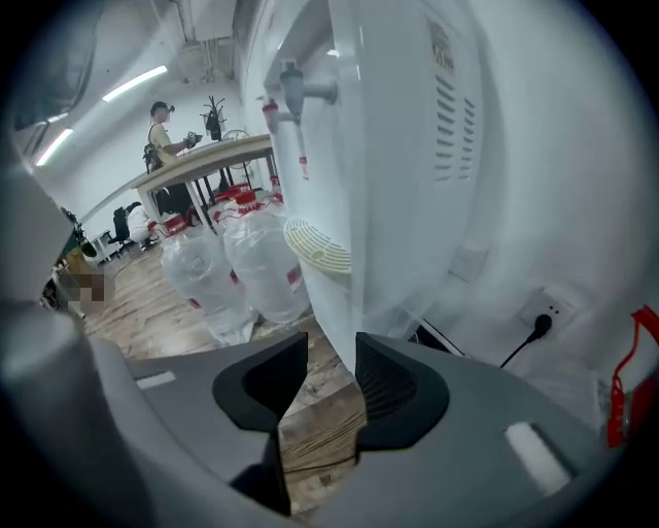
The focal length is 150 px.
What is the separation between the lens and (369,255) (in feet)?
0.456

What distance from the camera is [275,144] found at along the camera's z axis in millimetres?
263

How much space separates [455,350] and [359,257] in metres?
0.469

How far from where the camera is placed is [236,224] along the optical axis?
0.397m

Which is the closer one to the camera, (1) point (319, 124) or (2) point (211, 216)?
(1) point (319, 124)

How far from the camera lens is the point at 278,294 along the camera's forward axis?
51.1 cm

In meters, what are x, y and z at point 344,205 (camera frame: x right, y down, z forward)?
(0.017, -0.063, 0.183)

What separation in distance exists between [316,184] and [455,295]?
41.0cm

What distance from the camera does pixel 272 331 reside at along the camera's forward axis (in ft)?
1.824

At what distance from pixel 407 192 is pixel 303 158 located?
0.191m

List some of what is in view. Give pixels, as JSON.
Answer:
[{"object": "wall socket", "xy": [545, 306]}]

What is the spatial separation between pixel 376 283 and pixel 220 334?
0.705 metres

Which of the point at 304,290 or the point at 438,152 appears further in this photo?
the point at 304,290

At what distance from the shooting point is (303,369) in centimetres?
8.9

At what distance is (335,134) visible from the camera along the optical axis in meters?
0.138

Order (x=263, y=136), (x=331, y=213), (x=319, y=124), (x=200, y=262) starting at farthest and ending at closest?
(x=263, y=136)
(x=200, y=262)
(x=331, y=213)
(x=319, y=124)

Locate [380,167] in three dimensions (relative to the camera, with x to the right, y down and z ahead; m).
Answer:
(0.035, -0.064, 0.099)

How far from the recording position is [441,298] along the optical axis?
368mm
